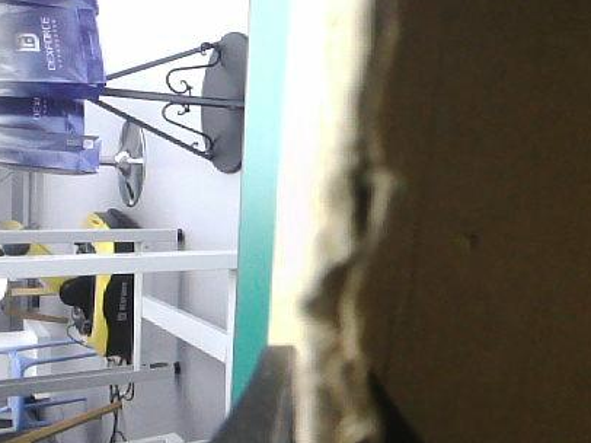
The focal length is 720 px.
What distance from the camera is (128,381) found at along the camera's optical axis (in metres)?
3.128

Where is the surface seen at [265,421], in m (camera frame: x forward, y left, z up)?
(0.091, 0.004, -0.025)

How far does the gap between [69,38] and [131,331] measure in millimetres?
1563

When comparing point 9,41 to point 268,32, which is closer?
point 268,32

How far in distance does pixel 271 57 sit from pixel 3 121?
178.2 cm

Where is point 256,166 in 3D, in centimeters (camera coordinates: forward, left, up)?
(56.7, 3.0, 4.3)

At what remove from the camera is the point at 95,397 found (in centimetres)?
360.7

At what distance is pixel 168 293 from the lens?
3.194 m

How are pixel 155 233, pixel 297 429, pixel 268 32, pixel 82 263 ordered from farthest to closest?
pixel 155 233 → pixel 82 263 → pixel 268 32 → pixel 297 429

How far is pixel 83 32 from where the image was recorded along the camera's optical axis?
215.6 centimetres

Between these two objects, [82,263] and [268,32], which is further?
[82,263]

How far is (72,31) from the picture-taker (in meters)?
2.141

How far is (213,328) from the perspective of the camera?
7.889ft

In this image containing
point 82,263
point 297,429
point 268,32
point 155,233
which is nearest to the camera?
point 297,429

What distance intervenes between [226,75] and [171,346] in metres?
1.283

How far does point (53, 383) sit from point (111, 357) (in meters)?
0.547

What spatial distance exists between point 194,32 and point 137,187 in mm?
980

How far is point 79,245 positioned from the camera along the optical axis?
292.1 cm

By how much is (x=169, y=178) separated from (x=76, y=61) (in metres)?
1.153

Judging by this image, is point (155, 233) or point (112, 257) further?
point (155, 233)

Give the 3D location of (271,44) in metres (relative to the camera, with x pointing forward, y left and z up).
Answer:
(0.541, 0.018, 0.133)

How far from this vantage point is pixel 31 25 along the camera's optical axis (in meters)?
2.085

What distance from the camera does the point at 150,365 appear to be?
3274 millimetres
